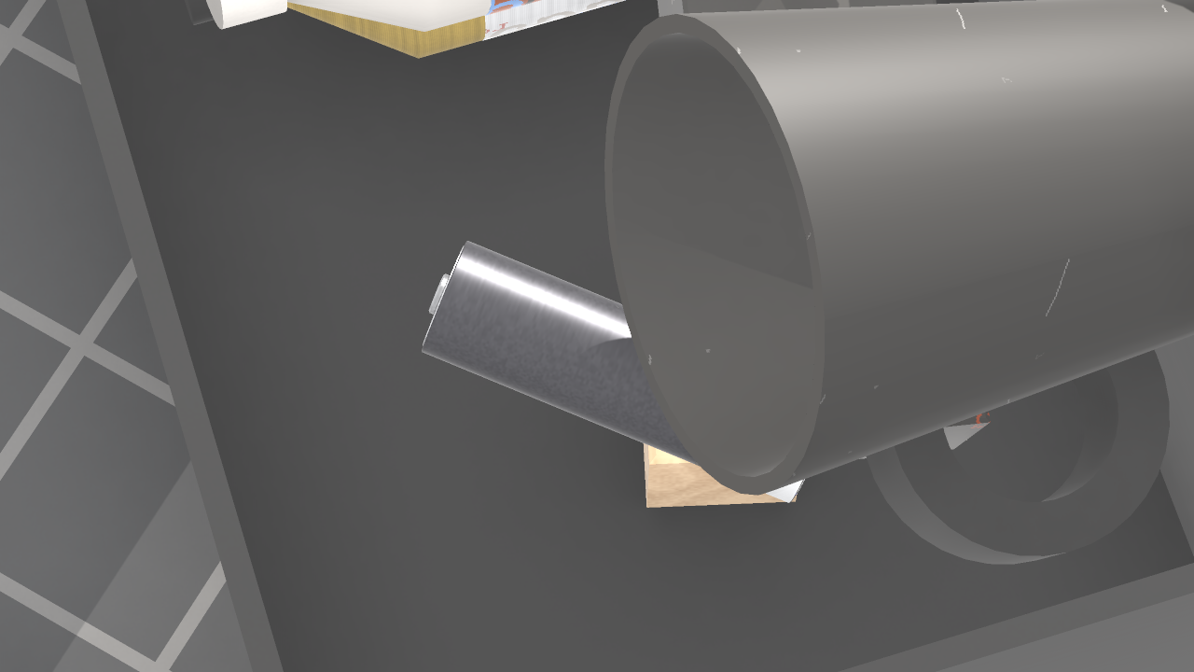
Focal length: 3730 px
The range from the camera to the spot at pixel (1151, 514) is 79 centimetres.
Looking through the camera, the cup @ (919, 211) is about 57 centimetres away.
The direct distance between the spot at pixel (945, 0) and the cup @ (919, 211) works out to 27 centimetres.
